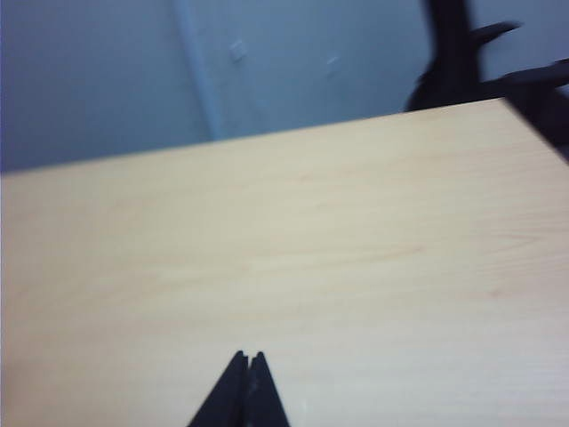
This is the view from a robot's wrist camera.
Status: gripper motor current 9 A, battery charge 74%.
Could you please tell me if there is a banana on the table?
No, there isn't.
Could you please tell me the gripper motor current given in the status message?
It is 9 A.
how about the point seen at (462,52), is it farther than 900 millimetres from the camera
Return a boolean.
true
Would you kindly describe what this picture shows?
The picture shows a slightly blurry, light wood-coloured tabletop with nothing on it, dark gripper tips at the bottom edge, a blue-grey background and a dark object at the upper right.
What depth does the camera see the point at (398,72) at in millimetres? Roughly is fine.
The point at (398,72) sits about 1967 millimetres away.
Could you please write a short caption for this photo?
A bare, pale wooden tabletop seen from a gripper camera.
